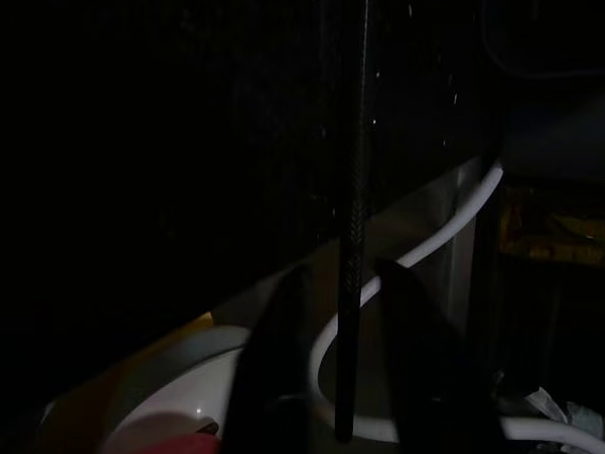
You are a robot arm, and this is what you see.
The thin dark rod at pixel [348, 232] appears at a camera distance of 10.1cm.
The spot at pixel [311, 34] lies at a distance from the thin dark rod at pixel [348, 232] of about 5.6cm.
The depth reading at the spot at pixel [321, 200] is 11.2cm.
